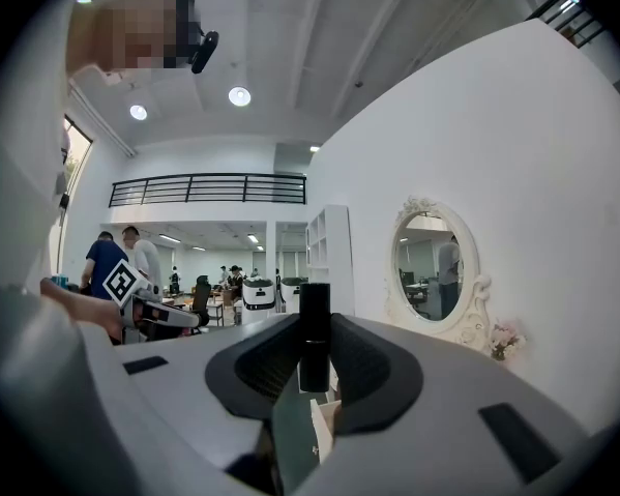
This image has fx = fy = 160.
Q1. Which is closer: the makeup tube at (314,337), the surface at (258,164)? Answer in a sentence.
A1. The nearer to the camera, of the makeup tube at (314,337) and the surface at (258,164), is the makeup tube at (314,337).

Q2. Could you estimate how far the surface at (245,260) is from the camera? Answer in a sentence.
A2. The depth of the surface at (245,260) is 18.2 ft.

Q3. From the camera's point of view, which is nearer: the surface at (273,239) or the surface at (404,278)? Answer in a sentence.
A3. Checking the surface at (273,239) against the surface at (404,278), the one with less depth is the surface at (404,278).

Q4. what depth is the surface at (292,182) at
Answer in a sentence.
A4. From the viewpoint of this photo, the surface at (292,182) is 12.8 ft away.

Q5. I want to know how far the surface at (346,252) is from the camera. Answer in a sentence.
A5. The surface at (346,252) lies at roughly 5.1 ft from the camera.

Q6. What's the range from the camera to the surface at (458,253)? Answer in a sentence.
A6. From the viewpoint of this photo, the surface at (458,253) is 1.7 ft away.

